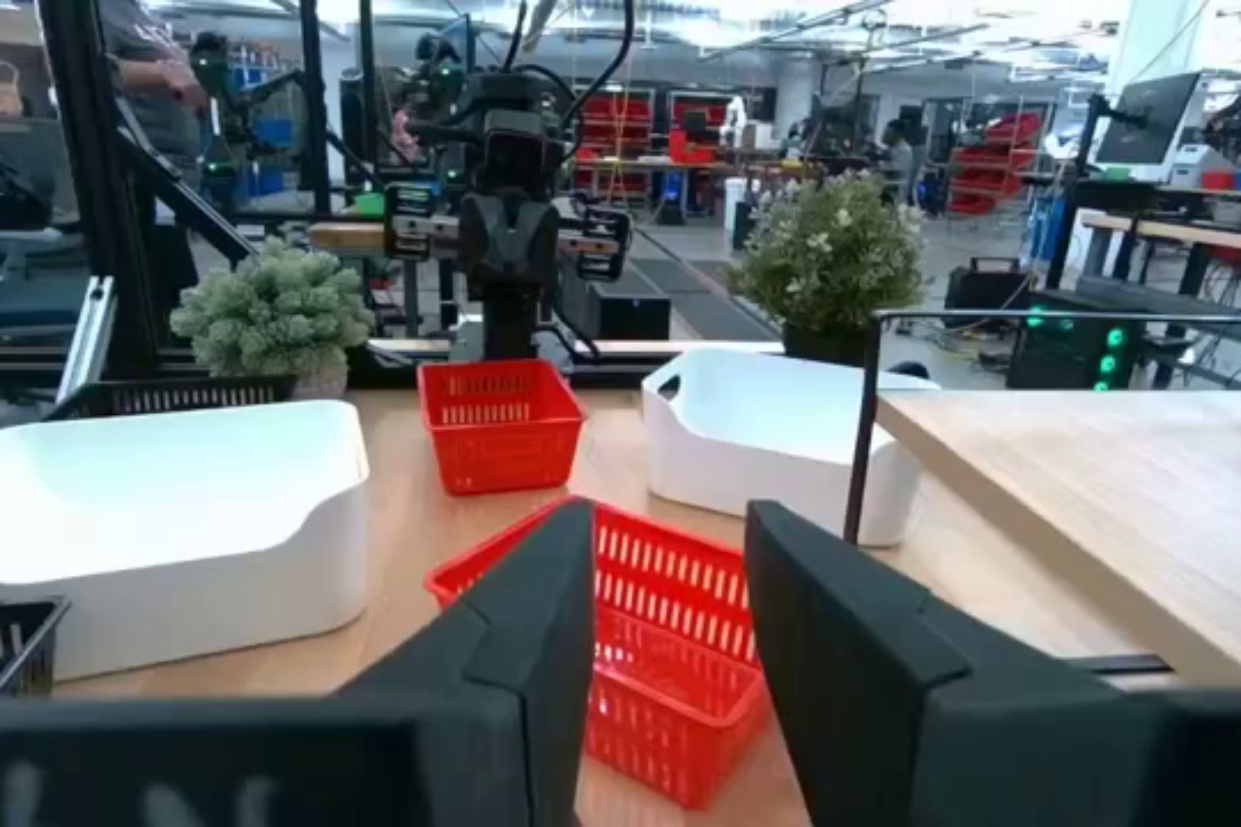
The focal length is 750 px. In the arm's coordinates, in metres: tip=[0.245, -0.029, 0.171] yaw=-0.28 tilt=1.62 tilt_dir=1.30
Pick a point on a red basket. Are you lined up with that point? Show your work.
Red basket: at (513, 446)
Going straight down, the gripper lands at: (665, 795)
Gap right in the picture ~ -0.079 m
Gap up in the picture ~ 0.401 m
Picture right, in the arm's axes = (cos(yaw), sin(yaw)) = (cos(-0.28), sin(-0.28)) = (0.961, -0.276)
Picture up, in the arm's axes = (-sin(yaw), cos(yaw)) = (0.276, 0.961)
Move = gap right * picture right + gap up * picture up = -0.079 * (0.961, -0.276) + 0.401 * (0.276, 0.961) = (0.035, 0.407) m
Target = tip + move = (0.245, -0.029) + (0.035, 0.407) = (0.280, 0.378) m
Distance to move = sqrt(0.035**2 + 0.407**2) = 0.409 m
Lined up (within 0.02 m)? 0.409 >= 0.02, so no
